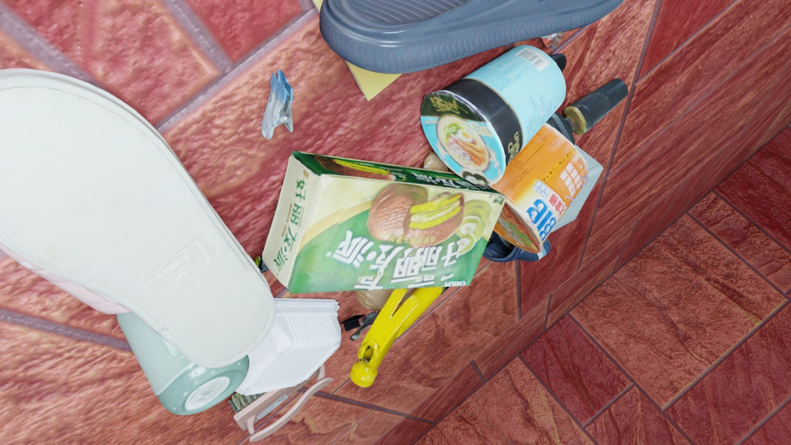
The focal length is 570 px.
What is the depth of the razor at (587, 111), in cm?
81.0
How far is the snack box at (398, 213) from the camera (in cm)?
56.6
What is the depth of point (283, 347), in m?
0.698
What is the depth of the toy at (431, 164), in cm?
69.6
